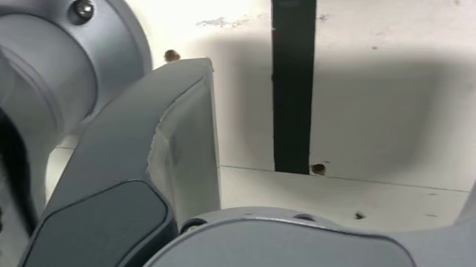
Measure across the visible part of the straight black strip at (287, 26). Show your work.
Actual size ≈ 1.9 cm
Opposite edges: (272, 26), (315, 26)
Size in the image = 315 - 272 = 43 px
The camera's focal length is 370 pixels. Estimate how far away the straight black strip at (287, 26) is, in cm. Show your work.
Depth = focal length · actual size / size in the image = 370 · 1.9 / 43 = 16.3 cm
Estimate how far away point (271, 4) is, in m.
0.168
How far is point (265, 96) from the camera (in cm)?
19.4
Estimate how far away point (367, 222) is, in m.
0.223
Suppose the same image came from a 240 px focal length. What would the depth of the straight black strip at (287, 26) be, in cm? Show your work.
Depth = focal length · actual size / size in the image = 240 · 1.9 / 43 = 10.6 cm
